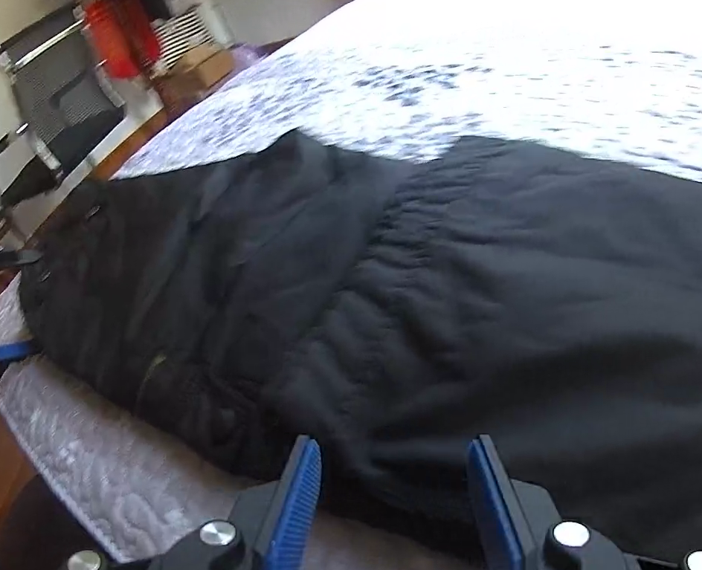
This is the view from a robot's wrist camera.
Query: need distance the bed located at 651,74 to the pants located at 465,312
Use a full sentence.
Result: The direct distance between the bed located at 651,74 and the pants located at 465,312 works out to 486mm.
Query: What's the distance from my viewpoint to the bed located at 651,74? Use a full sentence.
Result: By my estimate, the bed located at 651,74 is 427mm from the camera.
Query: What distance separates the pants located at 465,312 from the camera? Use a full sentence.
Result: The pants located at 465,312 have a depth from the camera of 178mm.
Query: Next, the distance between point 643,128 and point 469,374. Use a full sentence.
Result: Going straight from point 643,128 to point 469,374 covers 330mm.
